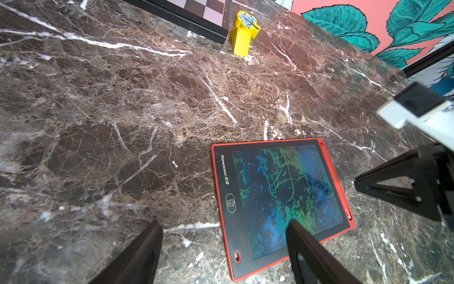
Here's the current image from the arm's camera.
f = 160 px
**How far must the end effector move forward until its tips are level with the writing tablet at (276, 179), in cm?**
11.6 centimeters.

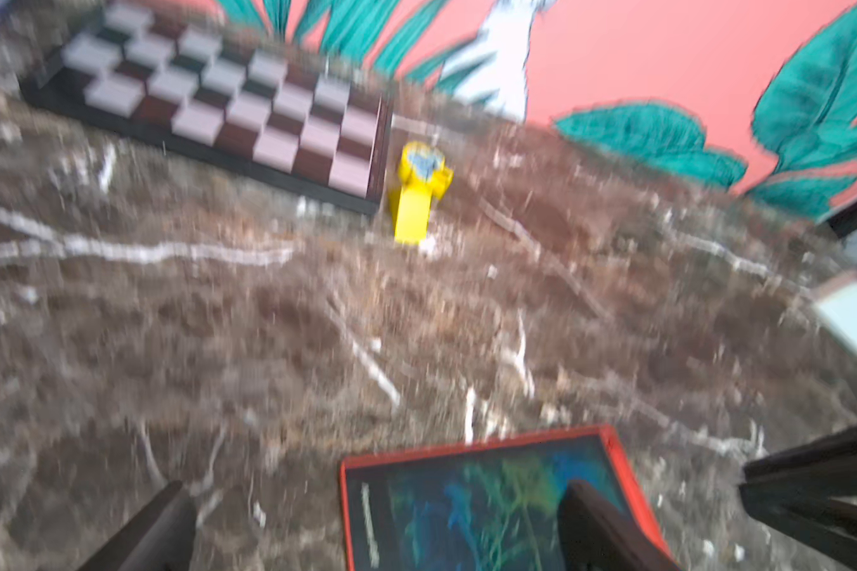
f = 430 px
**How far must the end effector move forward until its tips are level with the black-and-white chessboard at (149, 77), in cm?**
30.5 centimeters.

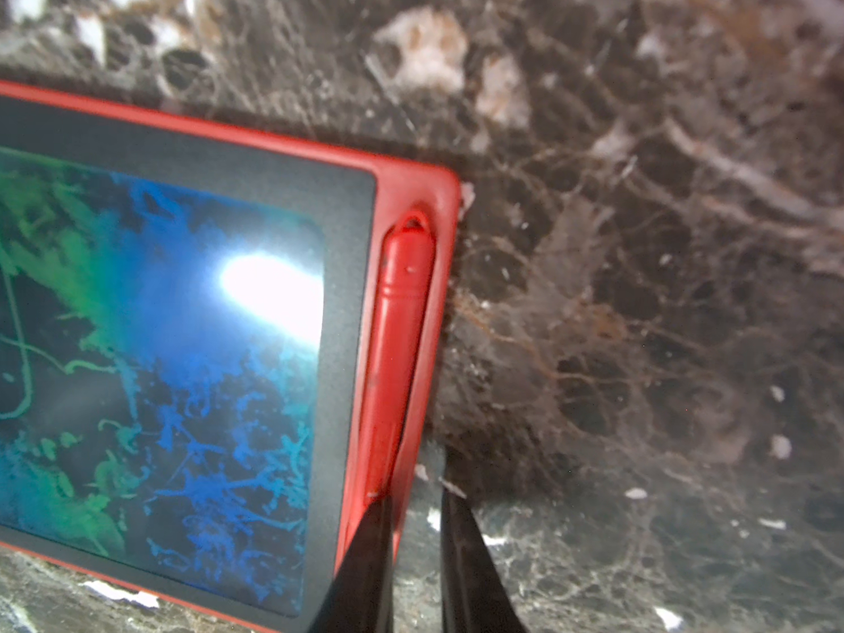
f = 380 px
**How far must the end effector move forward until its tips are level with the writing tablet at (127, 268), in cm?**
1.7 centimeters.

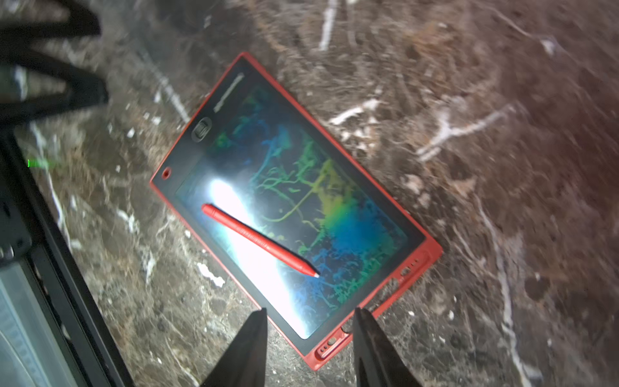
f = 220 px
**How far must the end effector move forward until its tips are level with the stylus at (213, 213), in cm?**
10.7 centimeters.

